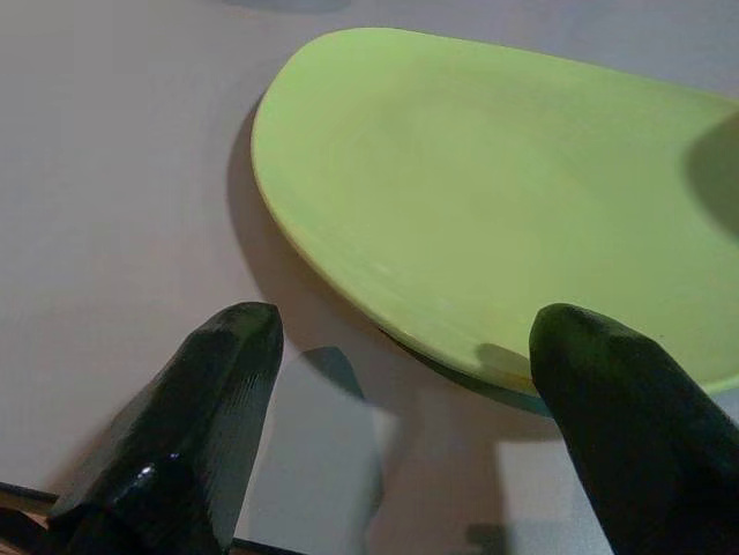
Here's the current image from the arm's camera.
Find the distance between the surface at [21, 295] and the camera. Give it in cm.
13.0 cm or so.
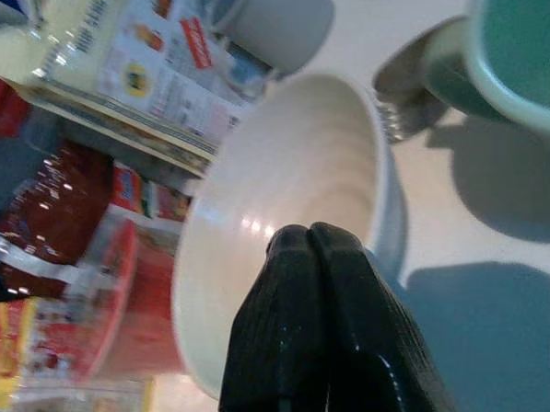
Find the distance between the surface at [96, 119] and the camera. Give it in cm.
32.5 cm or so.
